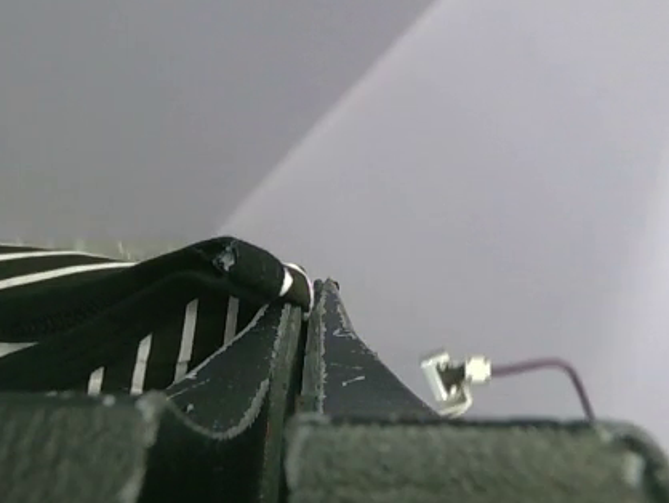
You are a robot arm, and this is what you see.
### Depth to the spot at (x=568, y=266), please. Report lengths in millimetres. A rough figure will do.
798mm

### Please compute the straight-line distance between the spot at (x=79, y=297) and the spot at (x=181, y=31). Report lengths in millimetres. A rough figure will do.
567mm

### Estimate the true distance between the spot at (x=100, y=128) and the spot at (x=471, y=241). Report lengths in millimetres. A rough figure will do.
505mm

